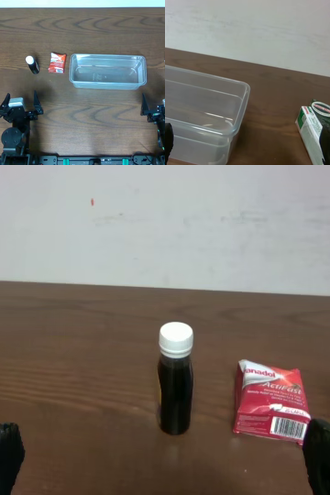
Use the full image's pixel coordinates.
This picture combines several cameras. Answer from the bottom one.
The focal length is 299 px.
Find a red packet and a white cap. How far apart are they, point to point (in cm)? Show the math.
Red packet: pixel (270, 401), depth ≈ 29.0 cm
White cap: pixel (176, 338), depth ≈ 25.0 cm
Offset across the image ≈ 11.4 cm
Depth offset = 29.0 - 25.0 = 4.0 cm
Distance = sqrt(offset across the image^2 + depth offset^2) = sqrt(11.4^2 + 4.0^2) = 12.1 cm
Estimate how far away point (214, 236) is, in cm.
55.3
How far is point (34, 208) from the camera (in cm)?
57.4
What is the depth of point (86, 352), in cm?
42.7
